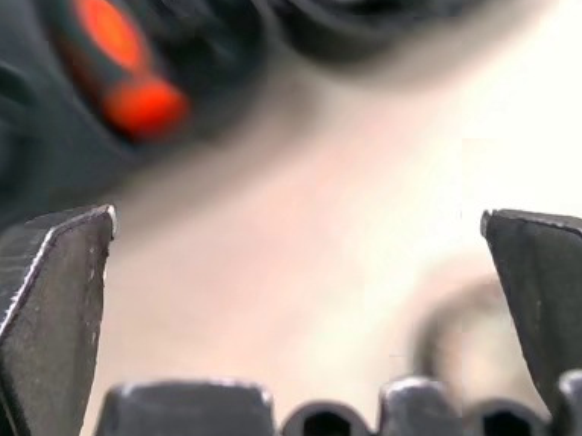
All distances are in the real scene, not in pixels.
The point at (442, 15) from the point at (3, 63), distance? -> Straight line: 5.5in.
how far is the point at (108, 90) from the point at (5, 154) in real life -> Looks like 1.3in.
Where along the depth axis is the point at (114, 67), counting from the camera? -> That's 6.8in.
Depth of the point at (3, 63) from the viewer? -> Around 6.4in.
